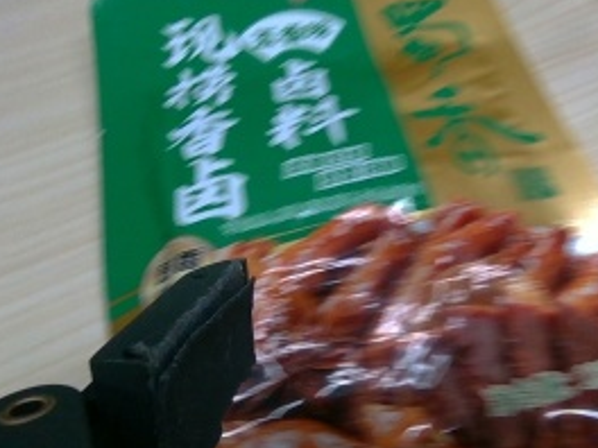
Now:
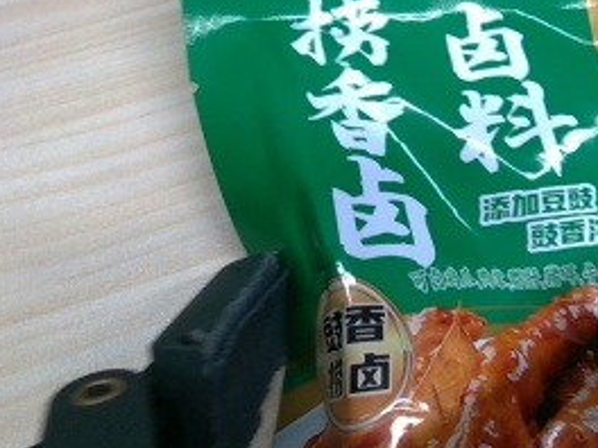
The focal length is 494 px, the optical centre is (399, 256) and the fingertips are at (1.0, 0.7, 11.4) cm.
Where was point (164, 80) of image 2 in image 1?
[87, 119]
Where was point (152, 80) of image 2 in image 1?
[78, 120]
